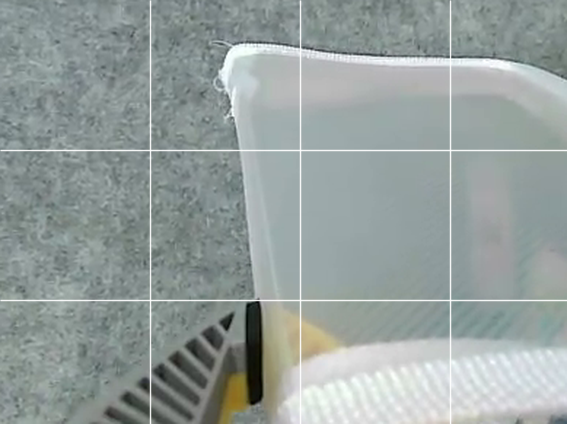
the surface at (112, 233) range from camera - 27 cm
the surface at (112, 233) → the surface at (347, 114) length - 11 cm
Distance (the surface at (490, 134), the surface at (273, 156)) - 7 cm
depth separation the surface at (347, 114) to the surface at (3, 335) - 4 cm
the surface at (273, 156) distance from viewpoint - 21 cm
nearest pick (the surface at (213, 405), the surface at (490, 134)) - The surface at (213, 405)
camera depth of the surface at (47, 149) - 27 cm
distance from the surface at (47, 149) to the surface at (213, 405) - 21 cm
